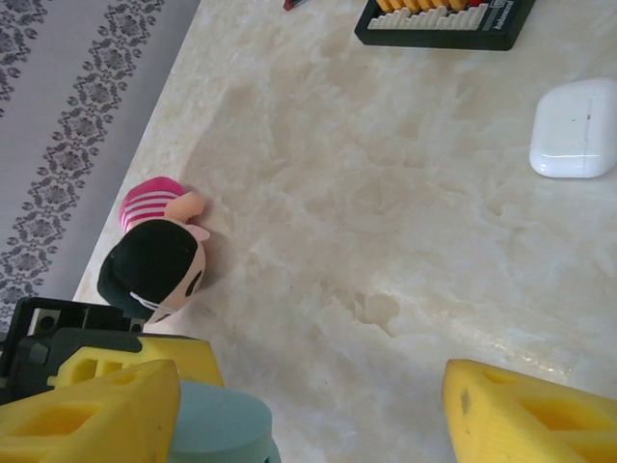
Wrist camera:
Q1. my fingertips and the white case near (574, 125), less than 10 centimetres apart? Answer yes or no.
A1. no

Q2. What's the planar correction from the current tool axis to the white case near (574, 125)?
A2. right: 15.3 centimetres; up: 3.5 centimetres

